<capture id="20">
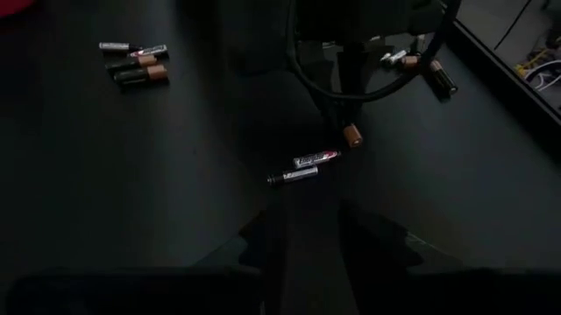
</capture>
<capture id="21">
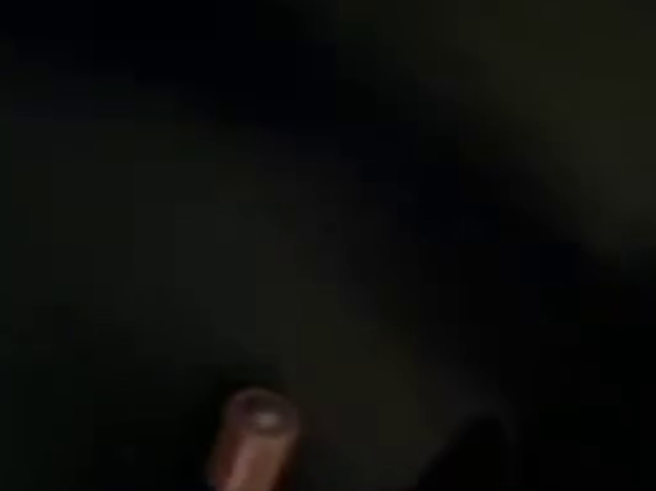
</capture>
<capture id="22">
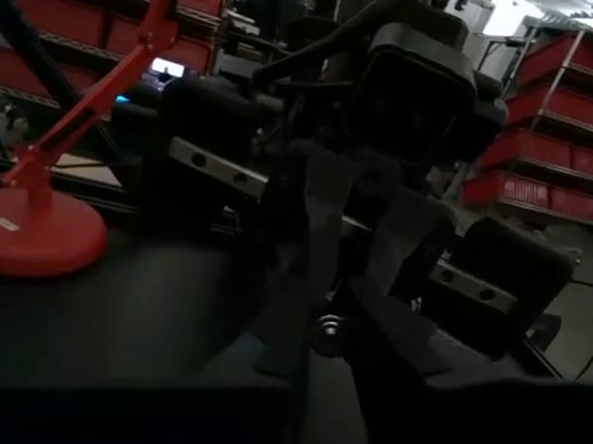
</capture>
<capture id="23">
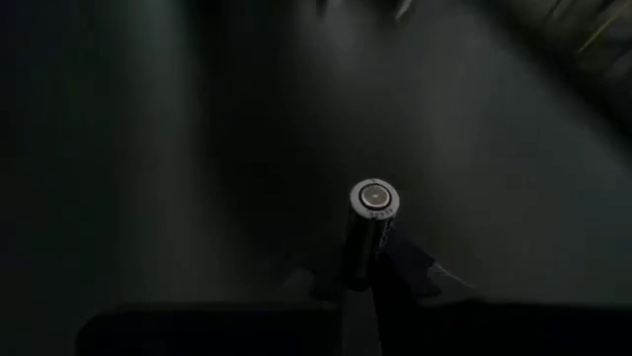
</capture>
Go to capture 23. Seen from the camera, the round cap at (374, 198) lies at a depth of 7.6 centimetres.
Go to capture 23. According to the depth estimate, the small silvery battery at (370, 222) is 7.5 centimetres from the camera.
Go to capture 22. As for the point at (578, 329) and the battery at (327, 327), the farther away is the point at (578, 329).
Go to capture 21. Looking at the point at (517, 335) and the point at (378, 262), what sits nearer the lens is the point at (378, 262).
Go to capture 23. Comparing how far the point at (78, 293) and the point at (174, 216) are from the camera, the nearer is the point at (78, 293).
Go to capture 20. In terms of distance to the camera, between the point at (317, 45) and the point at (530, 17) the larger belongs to the point at (530, 17).
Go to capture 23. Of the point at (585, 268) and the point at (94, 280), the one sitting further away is the point at (585, 268).
